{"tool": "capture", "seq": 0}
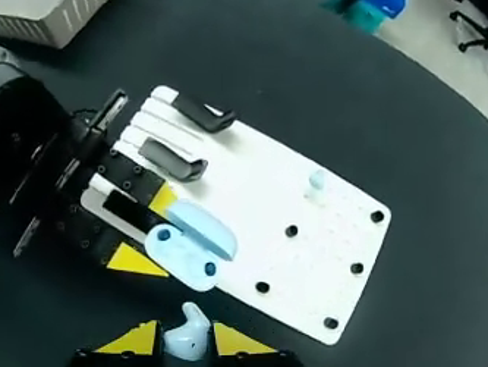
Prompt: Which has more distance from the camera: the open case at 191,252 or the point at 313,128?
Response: the point at 313,128

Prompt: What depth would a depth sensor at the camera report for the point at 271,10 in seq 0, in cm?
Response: 40.5cm

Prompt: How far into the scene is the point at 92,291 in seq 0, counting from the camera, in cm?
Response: 26.3cm

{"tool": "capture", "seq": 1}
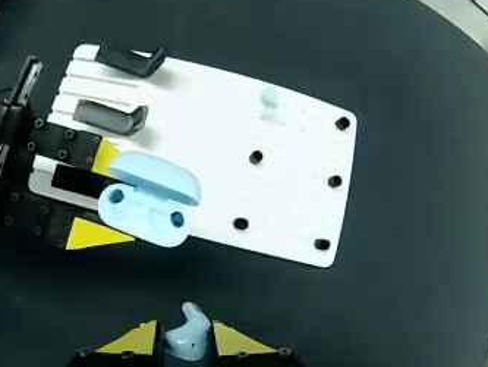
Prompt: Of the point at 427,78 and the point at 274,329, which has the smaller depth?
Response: the point at 274,329

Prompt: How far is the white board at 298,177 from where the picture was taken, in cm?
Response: 28.6cm

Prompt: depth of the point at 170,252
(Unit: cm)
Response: 26.1cm

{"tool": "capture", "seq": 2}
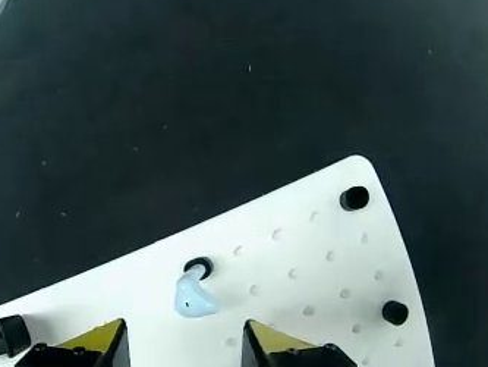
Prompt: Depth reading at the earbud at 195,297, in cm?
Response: 10.8cm

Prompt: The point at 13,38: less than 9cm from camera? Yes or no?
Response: no

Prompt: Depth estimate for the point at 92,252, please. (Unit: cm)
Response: 15.2cm

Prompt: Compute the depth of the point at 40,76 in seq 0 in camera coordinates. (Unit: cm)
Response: 32.9cm

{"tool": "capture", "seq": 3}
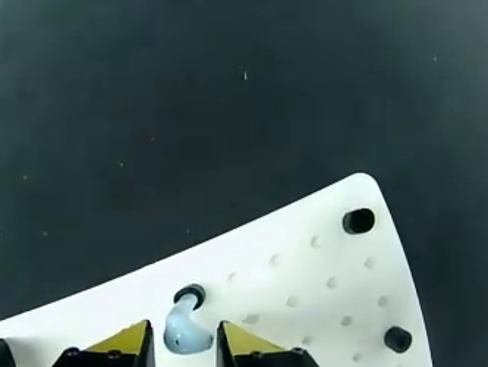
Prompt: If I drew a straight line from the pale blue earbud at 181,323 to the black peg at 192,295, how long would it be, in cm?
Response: 2.2cm

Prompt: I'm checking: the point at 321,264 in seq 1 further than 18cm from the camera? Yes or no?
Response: yes

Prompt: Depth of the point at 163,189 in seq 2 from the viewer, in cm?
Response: 15.9cm

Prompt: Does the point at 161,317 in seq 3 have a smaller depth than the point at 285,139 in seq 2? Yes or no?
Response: yes

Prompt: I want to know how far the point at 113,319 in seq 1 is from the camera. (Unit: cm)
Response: 24.3cm

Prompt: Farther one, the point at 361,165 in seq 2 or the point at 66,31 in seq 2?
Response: the point at 66,31 in seq 2

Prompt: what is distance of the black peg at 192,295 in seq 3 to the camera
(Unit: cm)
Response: 11.8cm

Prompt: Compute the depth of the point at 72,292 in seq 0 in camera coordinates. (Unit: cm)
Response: 26.0cm

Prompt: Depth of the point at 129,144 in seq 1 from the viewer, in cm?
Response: 26.0cm

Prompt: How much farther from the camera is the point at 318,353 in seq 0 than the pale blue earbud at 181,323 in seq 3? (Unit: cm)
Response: 17.8cm

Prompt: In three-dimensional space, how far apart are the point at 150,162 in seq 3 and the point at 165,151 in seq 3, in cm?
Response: 0.9cm

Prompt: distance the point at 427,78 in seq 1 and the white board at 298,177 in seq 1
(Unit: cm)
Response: 26.1cm

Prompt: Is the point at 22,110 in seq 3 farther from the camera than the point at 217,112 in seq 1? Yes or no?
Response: no

